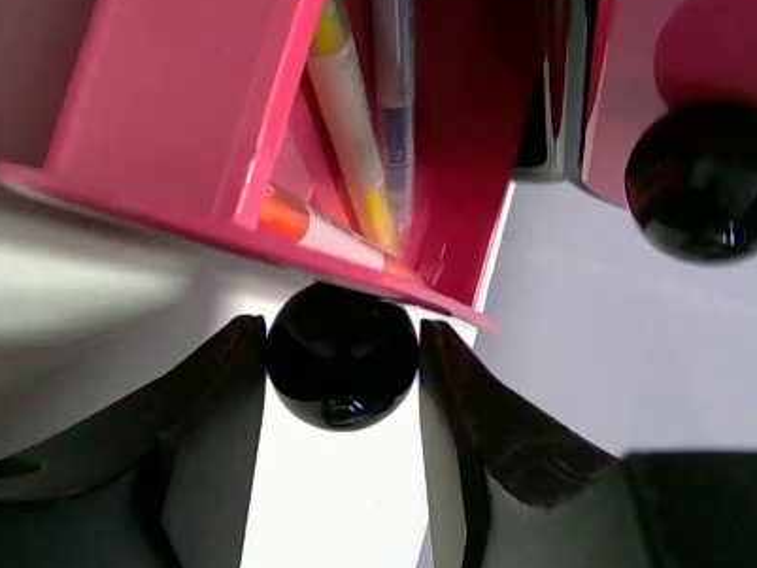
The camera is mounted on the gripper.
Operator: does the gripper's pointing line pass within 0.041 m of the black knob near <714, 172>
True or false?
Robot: false
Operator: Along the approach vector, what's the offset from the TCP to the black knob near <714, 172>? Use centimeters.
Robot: about 0.9 cm
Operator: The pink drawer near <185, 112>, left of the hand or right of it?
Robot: left
